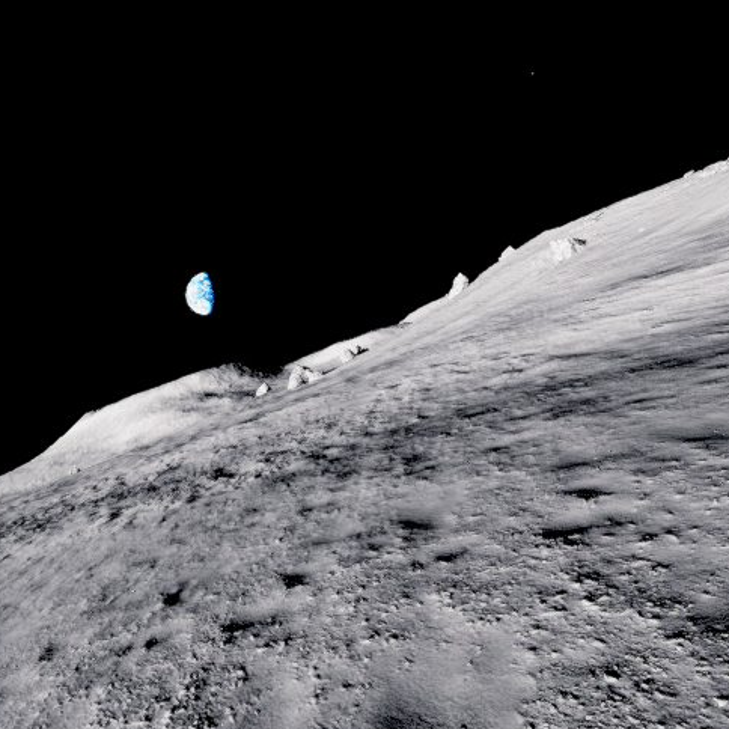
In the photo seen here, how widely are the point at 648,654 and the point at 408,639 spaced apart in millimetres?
1992

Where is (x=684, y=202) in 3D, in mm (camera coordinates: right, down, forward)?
(27804, -14072, 43590)

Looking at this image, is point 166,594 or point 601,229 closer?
point 166,594

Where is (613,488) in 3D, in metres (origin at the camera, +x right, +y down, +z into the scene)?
(3.13, 1.58, 6.25)

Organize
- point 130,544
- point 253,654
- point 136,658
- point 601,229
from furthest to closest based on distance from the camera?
1. point 601,229
2. point 130,544
3. point 136,658
4. point 253,654

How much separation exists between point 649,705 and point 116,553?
12.6 metres

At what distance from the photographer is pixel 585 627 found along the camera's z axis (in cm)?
397

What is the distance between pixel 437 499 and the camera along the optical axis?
8.03m

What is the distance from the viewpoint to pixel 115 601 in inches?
334

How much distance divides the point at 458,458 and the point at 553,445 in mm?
1947

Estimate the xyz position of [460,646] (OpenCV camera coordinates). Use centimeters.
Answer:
(82, 246, 423)

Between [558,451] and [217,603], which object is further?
[558,451]

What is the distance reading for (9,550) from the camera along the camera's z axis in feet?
63.7

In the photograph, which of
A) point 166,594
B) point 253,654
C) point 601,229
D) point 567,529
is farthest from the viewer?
point 601,229

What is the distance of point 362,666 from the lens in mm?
4397

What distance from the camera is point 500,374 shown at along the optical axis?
18.8 meters

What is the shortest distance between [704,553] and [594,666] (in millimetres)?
1667

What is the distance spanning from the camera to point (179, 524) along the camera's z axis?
1291 centimetres

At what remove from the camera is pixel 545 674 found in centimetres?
362

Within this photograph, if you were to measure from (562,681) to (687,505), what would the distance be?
2.78m

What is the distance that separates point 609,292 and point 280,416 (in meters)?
22.5

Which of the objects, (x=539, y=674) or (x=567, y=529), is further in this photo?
(x=567, y=529)

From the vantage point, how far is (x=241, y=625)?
5958 mm
